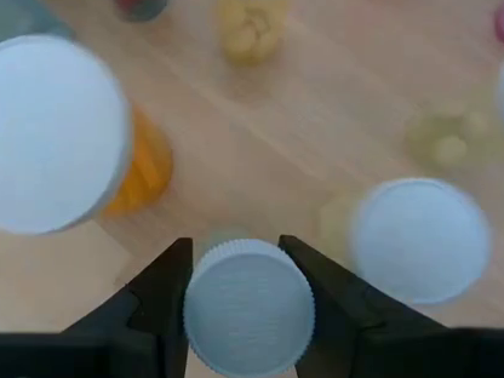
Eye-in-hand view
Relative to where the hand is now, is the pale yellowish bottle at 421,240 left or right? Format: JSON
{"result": "right"}

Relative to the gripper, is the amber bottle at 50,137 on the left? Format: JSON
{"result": true}

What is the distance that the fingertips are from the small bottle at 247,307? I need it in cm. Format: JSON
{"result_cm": 3.2}

